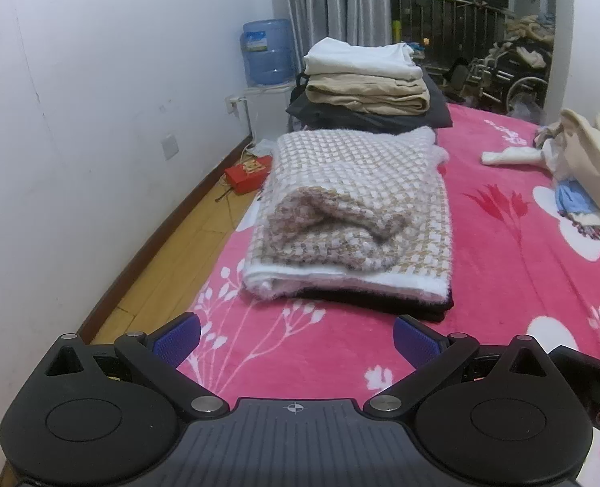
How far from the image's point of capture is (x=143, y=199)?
3.272 ft

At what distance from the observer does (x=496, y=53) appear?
1.469 m

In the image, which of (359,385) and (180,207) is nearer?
(359,385)

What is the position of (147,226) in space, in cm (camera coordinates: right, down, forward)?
(-58.1, -6.7, 104.1)

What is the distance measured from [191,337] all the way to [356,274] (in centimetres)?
17.9

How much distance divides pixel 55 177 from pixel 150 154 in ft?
1.349

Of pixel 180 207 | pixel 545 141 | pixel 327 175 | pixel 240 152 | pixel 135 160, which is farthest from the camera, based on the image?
pixel 240 152

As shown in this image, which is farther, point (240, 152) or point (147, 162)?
point (240, 152)

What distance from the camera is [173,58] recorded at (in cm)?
93.6

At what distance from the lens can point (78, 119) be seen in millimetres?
645

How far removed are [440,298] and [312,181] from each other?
162 millimetres

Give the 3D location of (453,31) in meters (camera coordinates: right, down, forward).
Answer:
(1.545, -2.136, 2.173)

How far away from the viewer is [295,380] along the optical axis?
0.822 ft

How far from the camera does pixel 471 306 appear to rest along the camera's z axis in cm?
28.7

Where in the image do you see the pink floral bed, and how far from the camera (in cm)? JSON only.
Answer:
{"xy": [497, 263], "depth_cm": 32.5}

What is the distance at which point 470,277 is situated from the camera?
31.5 cm

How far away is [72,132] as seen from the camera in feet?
2.098

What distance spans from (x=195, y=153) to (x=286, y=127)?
1.878 feet
